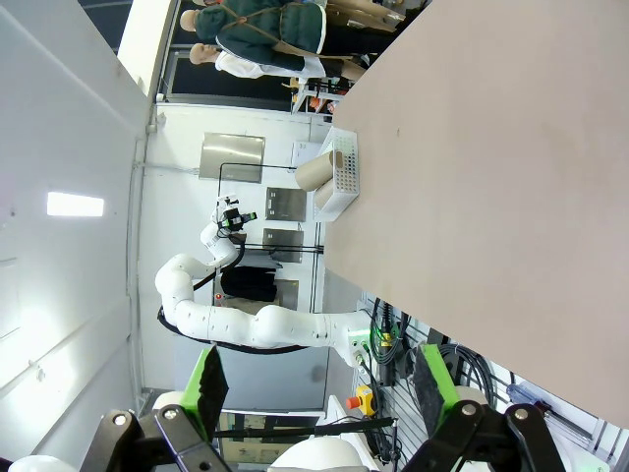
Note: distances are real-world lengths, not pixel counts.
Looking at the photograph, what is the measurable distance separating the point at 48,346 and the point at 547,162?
117.78 inches

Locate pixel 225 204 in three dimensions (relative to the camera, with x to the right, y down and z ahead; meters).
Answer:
(-0.346, -0.173, 1.315)

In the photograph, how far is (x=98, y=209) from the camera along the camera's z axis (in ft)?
9.602

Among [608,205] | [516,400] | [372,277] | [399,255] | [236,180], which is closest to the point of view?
[608,205]

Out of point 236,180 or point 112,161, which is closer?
point 112,161

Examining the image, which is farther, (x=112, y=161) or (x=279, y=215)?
(x=279, y=215)

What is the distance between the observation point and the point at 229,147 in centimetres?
417.6

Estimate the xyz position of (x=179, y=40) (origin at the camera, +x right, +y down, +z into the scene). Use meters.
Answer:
(-1.848, -2.806, 3.968)

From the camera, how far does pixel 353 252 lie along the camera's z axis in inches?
37.95

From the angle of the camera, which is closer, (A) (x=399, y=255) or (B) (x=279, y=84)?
(A) (x=399, y=255)

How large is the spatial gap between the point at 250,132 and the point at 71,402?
141.70 inches

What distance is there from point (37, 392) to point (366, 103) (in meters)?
2.746

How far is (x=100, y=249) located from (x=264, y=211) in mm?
2010

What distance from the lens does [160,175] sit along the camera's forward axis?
4072 mm

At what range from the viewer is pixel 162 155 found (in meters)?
4.056

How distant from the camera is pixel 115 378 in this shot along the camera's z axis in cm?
355.2

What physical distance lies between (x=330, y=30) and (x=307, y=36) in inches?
6.61

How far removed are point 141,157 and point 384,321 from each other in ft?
12.792

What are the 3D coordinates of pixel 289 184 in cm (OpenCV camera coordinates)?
(-34.0, -80.7, 435.0)

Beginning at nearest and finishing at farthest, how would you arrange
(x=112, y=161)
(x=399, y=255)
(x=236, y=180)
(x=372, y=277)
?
(x=399, y=255), (x=372, y=277), (x=112, y=161), (x=236, y=180)

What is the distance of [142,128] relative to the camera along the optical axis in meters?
3.709

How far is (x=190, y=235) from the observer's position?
13.731ft

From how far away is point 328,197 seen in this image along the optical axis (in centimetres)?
104.1
